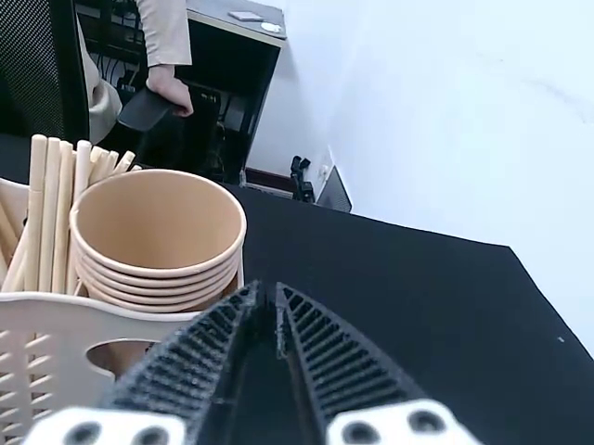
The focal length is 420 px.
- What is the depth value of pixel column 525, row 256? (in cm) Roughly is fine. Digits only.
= 77
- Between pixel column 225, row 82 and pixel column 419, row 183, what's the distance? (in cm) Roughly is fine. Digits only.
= 115
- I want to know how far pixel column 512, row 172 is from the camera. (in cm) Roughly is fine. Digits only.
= 82
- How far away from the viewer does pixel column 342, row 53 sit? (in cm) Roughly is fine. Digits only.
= 163
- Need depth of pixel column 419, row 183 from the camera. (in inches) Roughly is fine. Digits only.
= 43
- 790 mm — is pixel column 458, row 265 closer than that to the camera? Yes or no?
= Yes.
